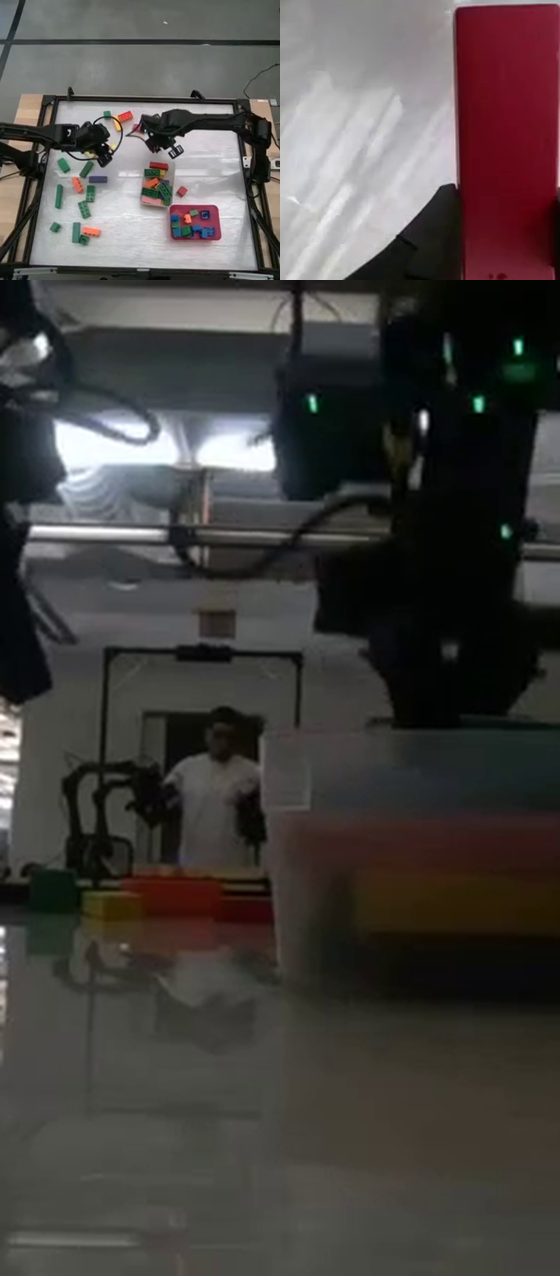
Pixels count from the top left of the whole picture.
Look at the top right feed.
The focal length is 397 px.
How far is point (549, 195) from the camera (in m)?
0.095
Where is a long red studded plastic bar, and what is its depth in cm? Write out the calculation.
Location: (510, 143)
Endpoints: (458, 156), (558, 156)
Size in the image = 558 - 458 = 100 px
Real size ~ 2.4 cm
Distance from the camera = focal length * real size / size in the image = 397 * 2.4 / 100 = 9.5 cm
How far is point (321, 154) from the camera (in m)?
0.174
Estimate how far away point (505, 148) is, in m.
0.092
